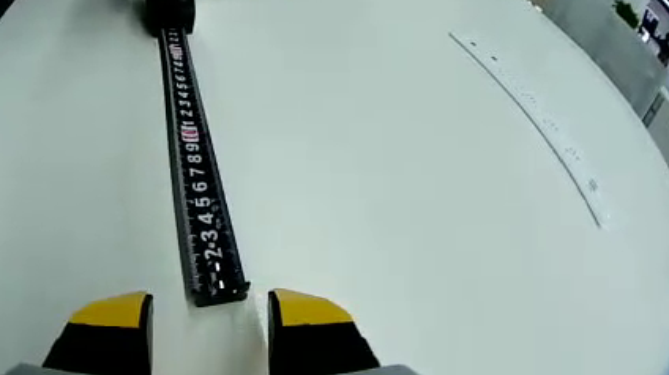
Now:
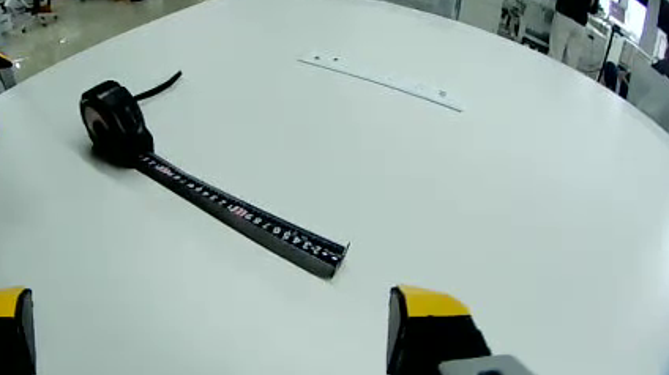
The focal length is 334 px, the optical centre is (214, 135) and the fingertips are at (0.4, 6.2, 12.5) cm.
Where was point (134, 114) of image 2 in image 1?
out of view
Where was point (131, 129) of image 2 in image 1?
out of view
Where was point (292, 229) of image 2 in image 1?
[218, 201]
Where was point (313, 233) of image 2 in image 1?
[231, 229]
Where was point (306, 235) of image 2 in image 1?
[223, 223]
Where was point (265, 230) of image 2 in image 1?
[188, 177]
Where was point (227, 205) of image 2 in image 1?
[187, 120]
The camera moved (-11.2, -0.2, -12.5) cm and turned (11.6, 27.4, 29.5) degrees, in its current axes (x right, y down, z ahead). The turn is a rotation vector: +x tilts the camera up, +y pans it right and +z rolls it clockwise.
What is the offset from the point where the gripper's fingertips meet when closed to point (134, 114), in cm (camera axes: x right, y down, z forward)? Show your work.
Match in image 1: out of view, so can't triangulate
Depth: about 35.4 cm
Right of the camera = (x - centre x) * depth / focal length = (134 - 214) * 35.4 / 334 = -8.5 cm
Down from the camera = (y - centre y) * depth / focal length = (114 - 135) * 35.4 / 334 = -2.2 cm
Offset = (right, down, depth) - fingertips = (-8.5, -2.2, 35.4) - (0.4, 6.2, 12.5) = (-8.9, -8.4, 22.9) cm
Would closing now pinch that exact spot? no
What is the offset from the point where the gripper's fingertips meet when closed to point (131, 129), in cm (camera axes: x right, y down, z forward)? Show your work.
Match in image 1: out of view, so can't triangulate
Depth: about 35.3 cm
Right of the camera: about -9.0 cm
Down from the camera: about -0.5 cm
Offset = (right, down, depth) - fingertips = (-9.0, -0.5, 35.3) - (0.4, 6.2, 12.5) = (-9.4, -6.7, 22.8) cm
Would closing now pinch that exact spot? no
